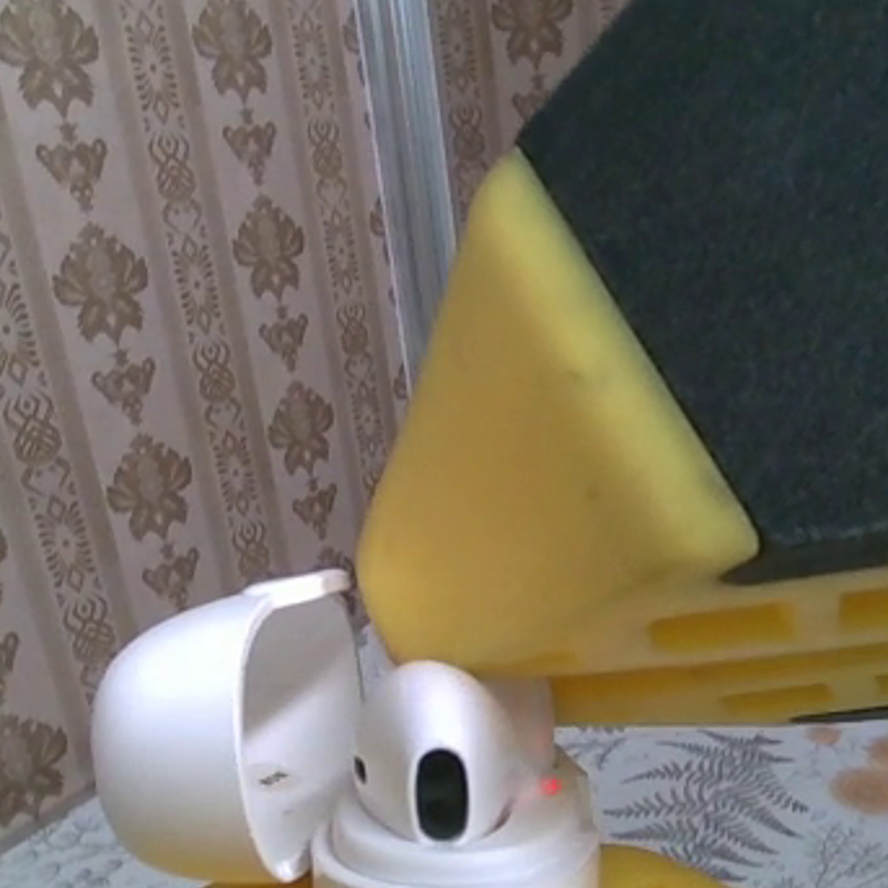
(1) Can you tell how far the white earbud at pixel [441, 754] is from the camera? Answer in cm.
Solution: The camera is 6.7 centimetres from the white earbud at pixel [441, 754].
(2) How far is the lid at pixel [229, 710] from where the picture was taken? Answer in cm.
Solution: 6.6 centimetres from the camera.
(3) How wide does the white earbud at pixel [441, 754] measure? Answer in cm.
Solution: I'd put it at 1.2 centimetres.
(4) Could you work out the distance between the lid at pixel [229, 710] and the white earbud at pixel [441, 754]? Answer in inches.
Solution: approx 0.6 inches
